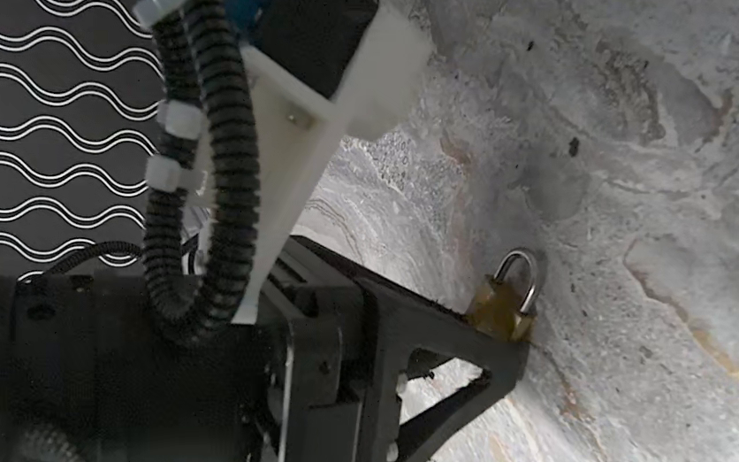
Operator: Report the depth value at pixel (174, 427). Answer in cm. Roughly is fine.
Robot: 15 cm
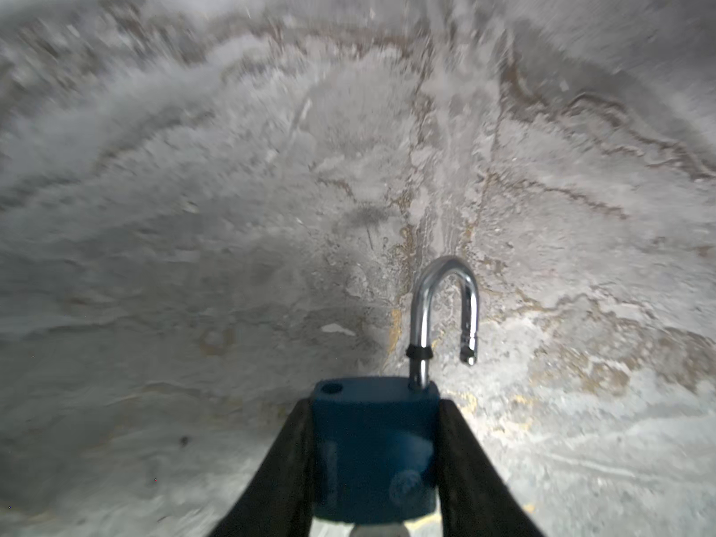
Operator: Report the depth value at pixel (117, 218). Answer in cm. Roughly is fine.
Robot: 13 cm
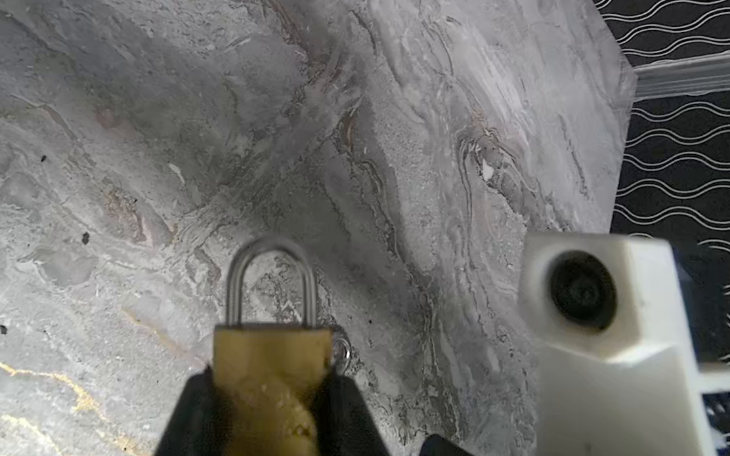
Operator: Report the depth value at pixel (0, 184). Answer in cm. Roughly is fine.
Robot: 19 cm
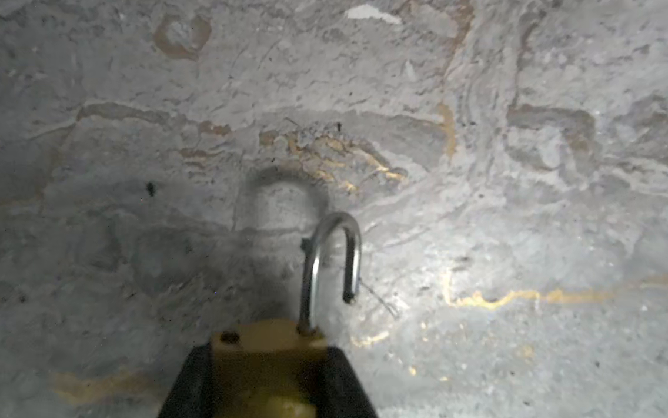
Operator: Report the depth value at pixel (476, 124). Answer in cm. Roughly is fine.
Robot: 12 cm
